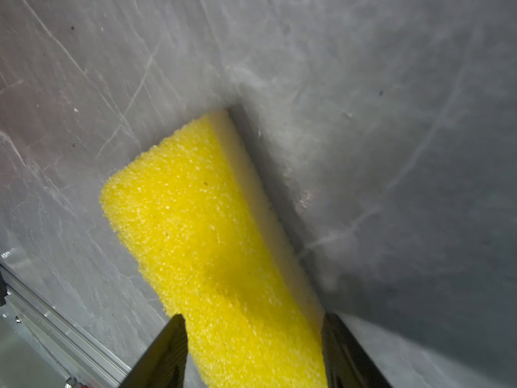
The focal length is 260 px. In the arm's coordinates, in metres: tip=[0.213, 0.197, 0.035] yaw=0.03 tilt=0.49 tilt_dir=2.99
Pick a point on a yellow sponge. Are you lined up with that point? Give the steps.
Yellow sponge: at (189, 212)
Where the gripper would land: (254, 321)
Error right in the image: about -0.026 m
Error up in the image: about 0.037 m
Image right, in the arm's axes = (cos(yaw), sin(yaw)) = (cos(0.03), sin(0.03)) = (1.000, 0.030)
Image up, in the arm's axes = (-sin(yaw), cos(yaw)) = (-0.030, 1.000)
Move = error right * image right + error up * image up = -0.026 * (1.000, 0.030) + 0.037 * (-0.030, 1.000) = (-0.027, 0.036) m
Goal = tip + move = (0.213, 0.197) + (-0.027, 0.036) = (0.186, 0.233) m
Length of the move = sqrt((-0.027)^2 + 0.036^2) = 0.045 m
Lined up (within 0.02 m)? 0.045 >= 0.02, so no
